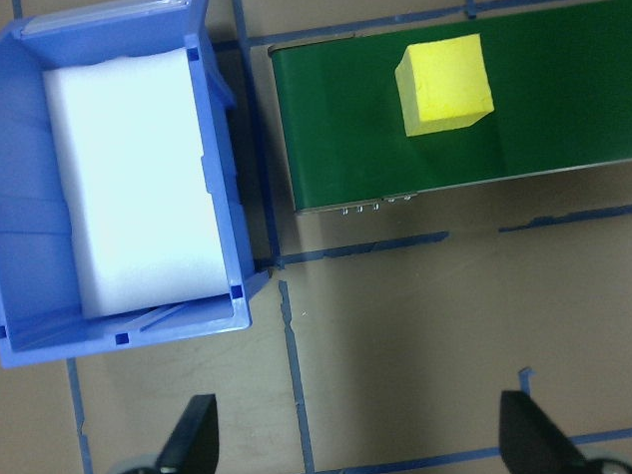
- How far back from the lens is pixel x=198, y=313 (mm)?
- About 408 millimeters.
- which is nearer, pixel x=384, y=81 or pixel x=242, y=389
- Pixel x=384, y=81.
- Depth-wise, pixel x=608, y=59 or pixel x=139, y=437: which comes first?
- Pixel x=608, y=59.
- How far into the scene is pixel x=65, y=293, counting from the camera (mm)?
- About 454 millimeters.
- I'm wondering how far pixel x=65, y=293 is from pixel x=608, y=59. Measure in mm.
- About 553 millimeters.
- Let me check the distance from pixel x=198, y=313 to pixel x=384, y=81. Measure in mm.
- About 267 millimeters.
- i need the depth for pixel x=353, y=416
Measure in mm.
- About 491 millimeters.
